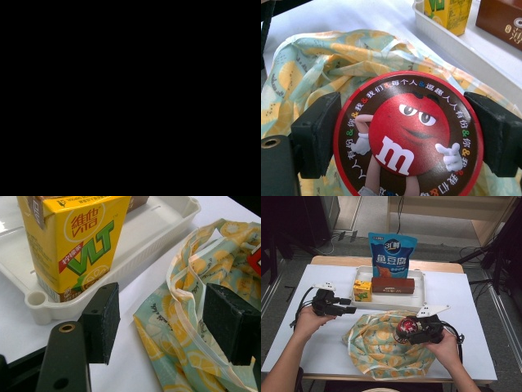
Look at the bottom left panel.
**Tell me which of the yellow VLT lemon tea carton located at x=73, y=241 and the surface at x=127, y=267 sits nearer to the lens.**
the yellow VLT lemon tea carton located at x=73, y=241

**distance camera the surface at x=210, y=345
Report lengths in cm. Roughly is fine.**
15 centimetres

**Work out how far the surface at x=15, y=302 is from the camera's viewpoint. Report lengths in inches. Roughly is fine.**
7 inches

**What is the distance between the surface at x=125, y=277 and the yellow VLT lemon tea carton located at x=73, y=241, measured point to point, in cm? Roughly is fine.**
11 centimetres

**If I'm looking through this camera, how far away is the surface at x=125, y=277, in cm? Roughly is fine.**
23 centimetres

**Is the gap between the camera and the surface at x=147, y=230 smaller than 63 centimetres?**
yes

